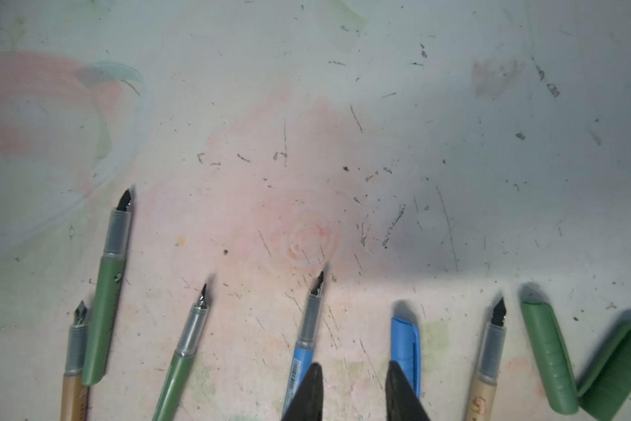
How far off is the brown pen at (489,354) from whoever took this picture (inches)? Roughly is fine. -> About 6 inches
Operator check: the brown pen at (489,354) left or right of TCP? -> Right
